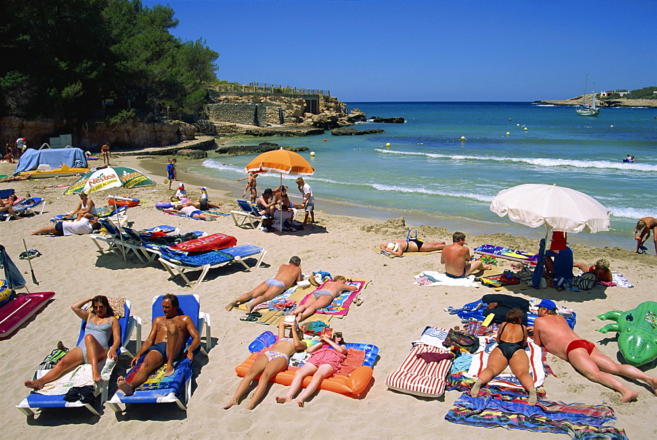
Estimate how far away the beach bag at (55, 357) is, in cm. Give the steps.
Opposite edges: (63, 343), (39, 369)
Real size ≈ 36.3 cm
Size in the image = √((63 − 39)² + (369 − 343)²) = 35 px
Focal length ≈ 450 px
Distance from the camera = focal length × real size ÷ size in the image = 450 × 36.3 ÷ 35 = 466.7 cm
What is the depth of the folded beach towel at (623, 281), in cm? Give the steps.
Opposite edges: (612, 271), (629, 288)
Real size ≈ 38.0 cm
Size in the image = √((629 − 612)² + (288 − 271)²) = 24 px
Distance from the camera = focal length × real size ÷ size in the image = 450 × 38.0 ÷ 24 = 712.5 cm
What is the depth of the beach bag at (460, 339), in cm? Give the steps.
Opposite edges: (445, 337), (479, 345)
Real size ≈ 38.0 cm
Size in the image = √((479 − 445)² + (345 − 337)²) = 35 px
Distance from the camera = focal length × real size ÷ size in the image = 450 × 38.0 ÷ 35 = 488.6 cm
